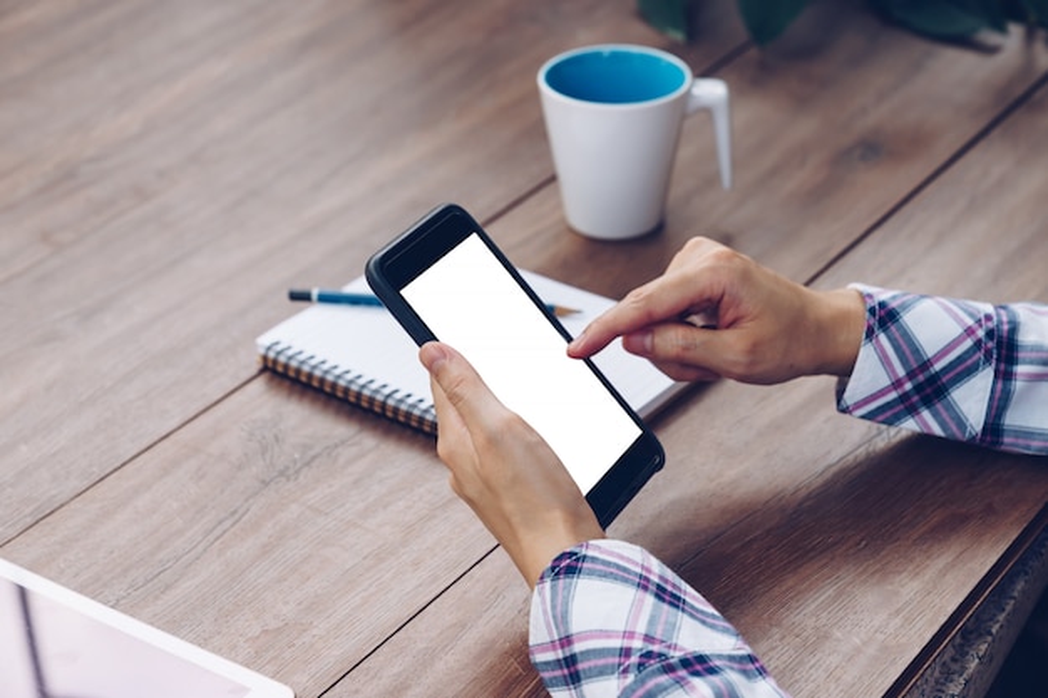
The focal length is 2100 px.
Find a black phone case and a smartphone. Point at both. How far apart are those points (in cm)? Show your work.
Black phone case: pixel (426, 255), depth ≈ 87.3 cm
Smartphone: pixel (514, 352), depth ≈ 88.4 cm
Gap across the image ≈ 5.5 cm
Depth gap = 88.4 − 87.3 = 1.1 cm
Distance = √(gap across the image² + depth gap²) = √(5.5² + 1.1²) = 5.6 cm
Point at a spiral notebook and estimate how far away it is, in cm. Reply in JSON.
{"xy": [395, 369], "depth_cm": 97.1}
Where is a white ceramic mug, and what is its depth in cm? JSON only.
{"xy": [623, 133], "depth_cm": 105.4}
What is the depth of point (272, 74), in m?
1.262
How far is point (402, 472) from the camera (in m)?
0.929
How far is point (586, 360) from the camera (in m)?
0.895
